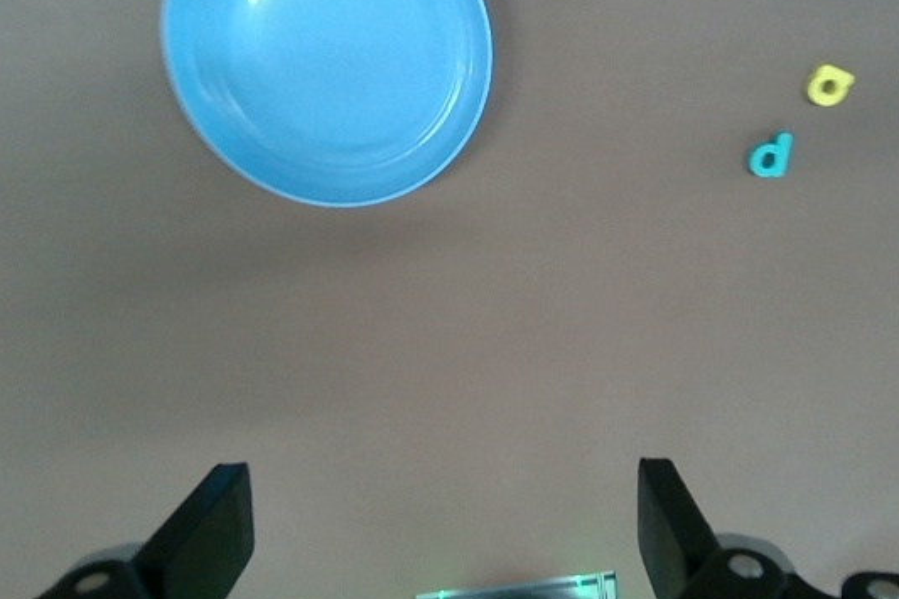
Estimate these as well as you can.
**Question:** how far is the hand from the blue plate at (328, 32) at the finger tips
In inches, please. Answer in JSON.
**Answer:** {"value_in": 12.6}

